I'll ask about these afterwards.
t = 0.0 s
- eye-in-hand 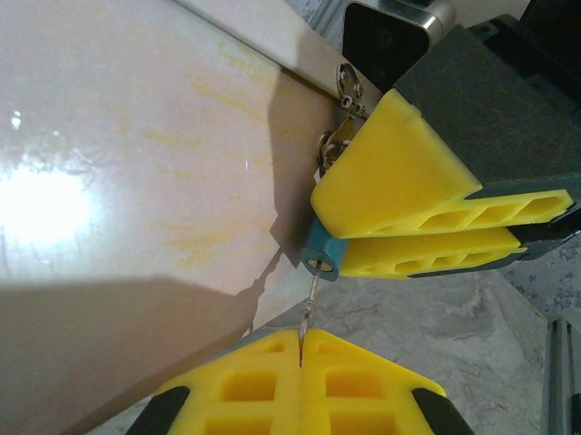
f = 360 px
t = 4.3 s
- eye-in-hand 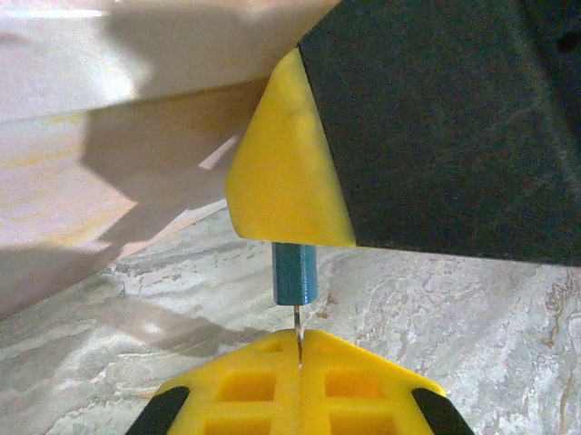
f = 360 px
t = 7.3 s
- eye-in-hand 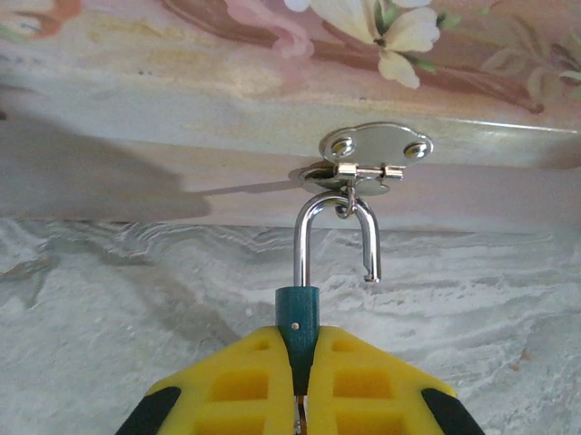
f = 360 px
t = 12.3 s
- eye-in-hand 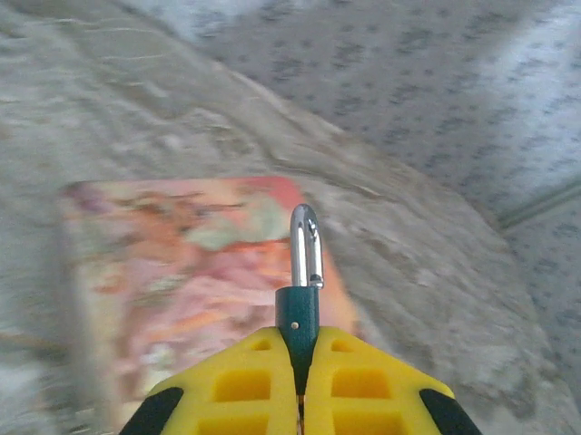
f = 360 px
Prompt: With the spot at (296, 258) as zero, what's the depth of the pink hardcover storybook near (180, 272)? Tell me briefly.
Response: Around 11.7 centimeters deeper.

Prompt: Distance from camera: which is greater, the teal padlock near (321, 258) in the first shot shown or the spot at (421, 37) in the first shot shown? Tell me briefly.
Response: I think the spot at (421, 37) in the first shot shown.

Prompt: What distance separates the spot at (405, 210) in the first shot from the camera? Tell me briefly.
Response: 8.5 centimeters from the camera.

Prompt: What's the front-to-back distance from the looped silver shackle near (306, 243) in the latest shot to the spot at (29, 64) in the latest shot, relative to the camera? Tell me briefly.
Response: Around 21.5 centimeters, I think.

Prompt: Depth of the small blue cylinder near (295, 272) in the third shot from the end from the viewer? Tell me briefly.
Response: Somewhere near 8.8 centimeters.

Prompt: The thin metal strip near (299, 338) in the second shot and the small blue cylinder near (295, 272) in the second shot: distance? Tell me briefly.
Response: ~1.5 centimeters

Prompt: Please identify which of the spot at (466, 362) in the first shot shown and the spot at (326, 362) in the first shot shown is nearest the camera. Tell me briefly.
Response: That's the spot at (326, 362) in the first shot shown.

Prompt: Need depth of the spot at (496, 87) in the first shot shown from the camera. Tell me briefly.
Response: It's roughly 9.0 centimeters from the lens.

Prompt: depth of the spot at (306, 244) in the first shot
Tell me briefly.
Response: Around 10.0 centimeters.

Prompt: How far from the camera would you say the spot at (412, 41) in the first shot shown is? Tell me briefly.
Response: Depth: 15.0 centimeters.

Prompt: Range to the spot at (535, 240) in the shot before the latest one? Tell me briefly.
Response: About 16.4 centimeters from the camera.

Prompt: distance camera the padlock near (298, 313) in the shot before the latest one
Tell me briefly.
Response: That's 8.3 centimeters.

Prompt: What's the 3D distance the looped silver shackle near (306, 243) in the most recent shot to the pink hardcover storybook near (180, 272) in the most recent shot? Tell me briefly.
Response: Somewhere around 13.8 centimeters.

